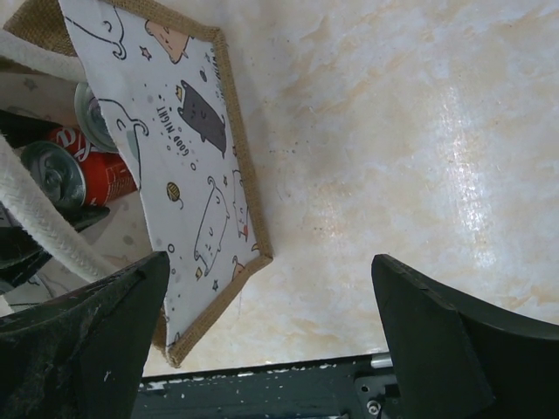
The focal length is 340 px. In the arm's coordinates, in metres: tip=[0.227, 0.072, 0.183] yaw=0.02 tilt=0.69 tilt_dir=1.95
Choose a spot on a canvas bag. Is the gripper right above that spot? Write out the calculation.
Canvas bag: pixel (198, 192)
Spot straight below the gripper: (326, 193)
Offset right in the picture ~ -0.075 m
Offset up in the picture ~ 0.011 m
Picture right, in the arm's axes = (cos(yaw), sin(yaw)) = (cos(0.02), sin(0.02)) = (1.000, 0.020)
Picture up, in the arm's axes = (-sin(yaw), cos(yaw)) = (-0.020, 1.000)
Move = offset right * picture right + offset up * picture up = -0.075 * (1.000, 0.020) + 0.011 * (-0.020, 1.000) = (-0.075, 0.009) m
Target = tip + move = (0.227, 0.072) + (-0.075, 0.009) = (0.152, 0.081) m
Distance to move = sqrt((-0.075)**2 + 0.009**2) = 0.076 m
Lined up (within 0.02 m)? 0.076 >= 0.02, so no
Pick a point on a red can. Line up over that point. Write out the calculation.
Red can: pixel (107, 178)
Spot straight below the gripper: (326, 193)
Offset right in the picture ~ -0.151 m
Offset up in the picture ~ 0.018 m
Picture right, in the arm's axes = (cos(yaw), sin(yaw)) = (cos(0.02), sin(0.02)) = (1.000, 0.020)
Picture up, in the arm's axes = (-sin(yaw), cos(yaw)) = (-0.020, 1.000)
Move = offset right * picture right + offset up * picture up = -0.151 * (1.000, 0.020) + 0.018 * (-0.020, 1.000) = (-0.151, 0.015) m
Target = tip + move = (0.227, 0.072) + (-0.151, 0.015) = (0.076, 0.087) m
Distance to move = sqrt((-0.151)**2 + 0.015**2) = 0.152 m
Lined up already (within 0.02 m)? 0.152 >= 0.02, so no
